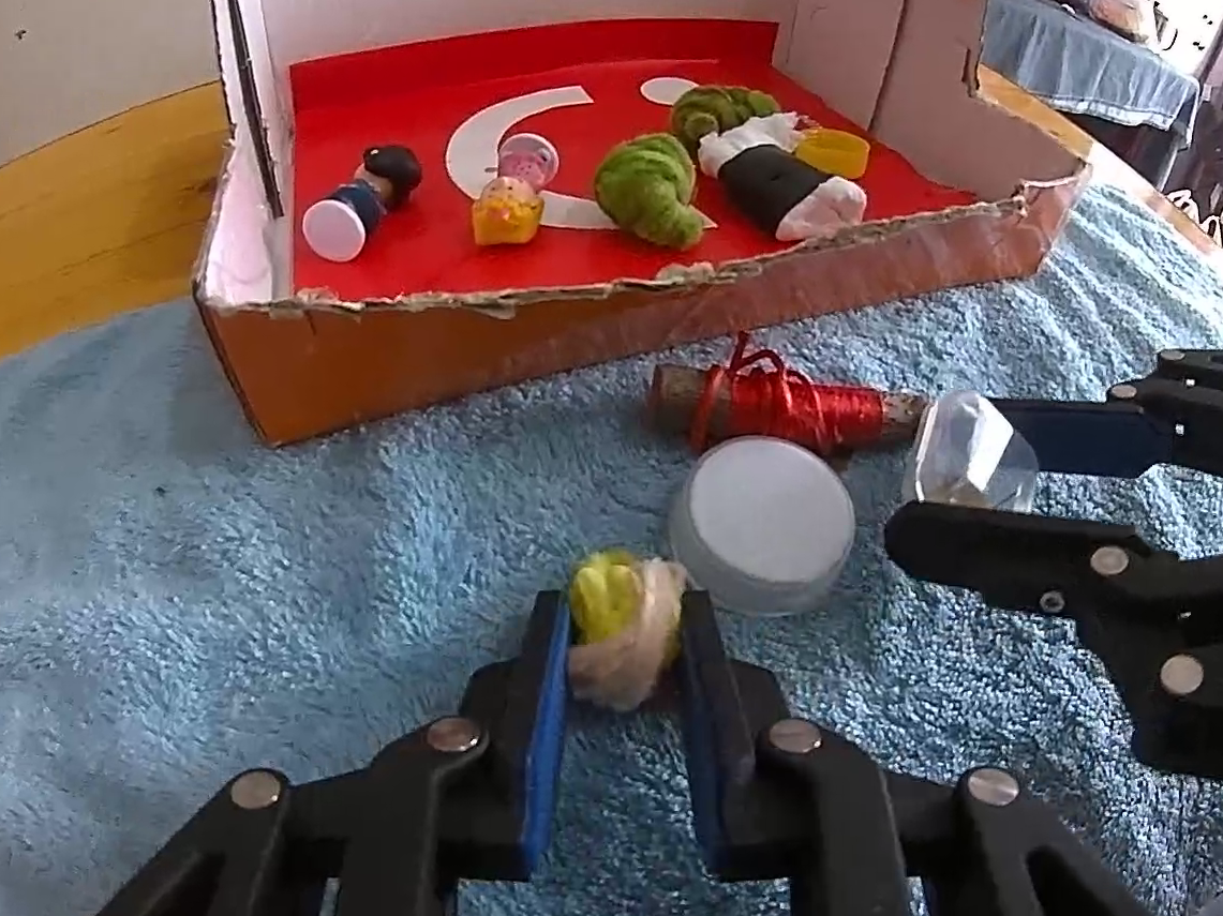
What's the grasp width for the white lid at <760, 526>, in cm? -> Around 3.7 centimeters
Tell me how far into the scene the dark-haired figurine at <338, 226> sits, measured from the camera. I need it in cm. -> Around 17.7 centimeters
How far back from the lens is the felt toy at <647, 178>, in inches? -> Around 7.2 inches
